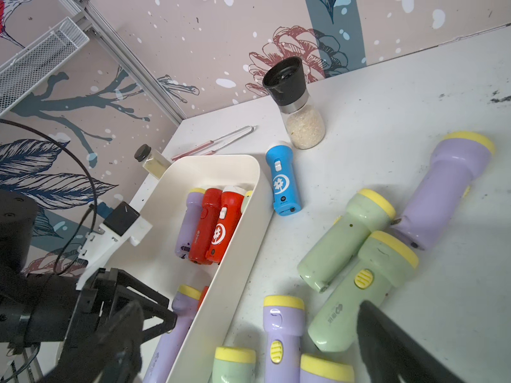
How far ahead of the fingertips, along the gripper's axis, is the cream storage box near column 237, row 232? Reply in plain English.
Roughly 6.0 inches ahead of the tips.
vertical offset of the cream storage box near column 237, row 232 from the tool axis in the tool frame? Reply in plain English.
Move the gripper 2.9 inches down.
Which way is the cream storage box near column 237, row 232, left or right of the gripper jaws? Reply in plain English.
Should be left.
